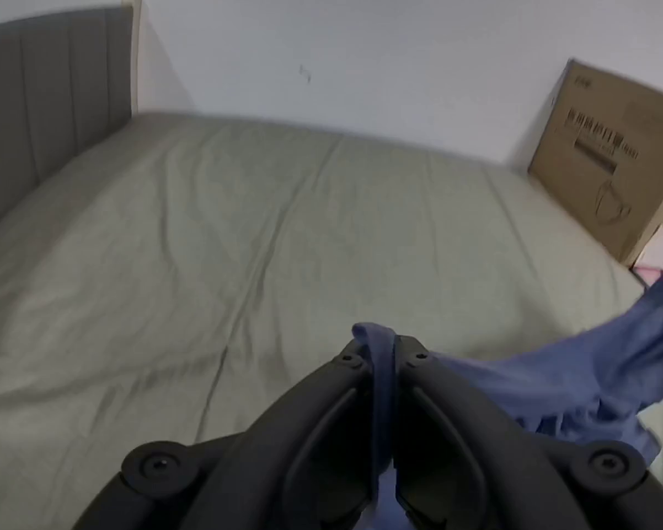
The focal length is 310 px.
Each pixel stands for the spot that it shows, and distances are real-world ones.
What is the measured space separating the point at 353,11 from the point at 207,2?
1.504 ft

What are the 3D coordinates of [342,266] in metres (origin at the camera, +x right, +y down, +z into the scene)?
(0.017, 0.002, 0.481)

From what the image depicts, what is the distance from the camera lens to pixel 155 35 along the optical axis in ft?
2.384

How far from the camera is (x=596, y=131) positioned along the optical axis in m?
0.689

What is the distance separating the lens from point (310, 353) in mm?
363

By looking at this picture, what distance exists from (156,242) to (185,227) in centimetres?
5.7

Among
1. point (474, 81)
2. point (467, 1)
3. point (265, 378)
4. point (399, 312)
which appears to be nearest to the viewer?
point (265, 378)

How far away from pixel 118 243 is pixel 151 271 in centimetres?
9.4

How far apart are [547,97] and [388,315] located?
108.5 cm

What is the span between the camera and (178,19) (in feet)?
2.297

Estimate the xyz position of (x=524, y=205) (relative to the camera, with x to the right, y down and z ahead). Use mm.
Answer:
(557, -160, 779)

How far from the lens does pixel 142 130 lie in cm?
75.4

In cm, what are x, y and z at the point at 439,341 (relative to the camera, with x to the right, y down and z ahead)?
(14.0, 10.6, 39.6)

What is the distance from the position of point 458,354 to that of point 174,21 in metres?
1.137

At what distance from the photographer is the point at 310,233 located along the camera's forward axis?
0.529 meters

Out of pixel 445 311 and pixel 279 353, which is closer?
pixel 279 353

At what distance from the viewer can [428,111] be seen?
923mm

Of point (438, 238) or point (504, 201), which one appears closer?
point (438, 238)

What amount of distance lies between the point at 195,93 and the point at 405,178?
73.6cm

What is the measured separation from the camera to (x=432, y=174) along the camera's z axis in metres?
0.821

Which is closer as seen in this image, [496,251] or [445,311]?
[445,311]

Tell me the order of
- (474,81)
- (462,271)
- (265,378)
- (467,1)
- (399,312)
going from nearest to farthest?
1. (265,378)
2. (399,312)
3. (462,271)
4. (467,1)
5. (474,81)

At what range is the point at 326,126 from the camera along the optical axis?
3.169ft
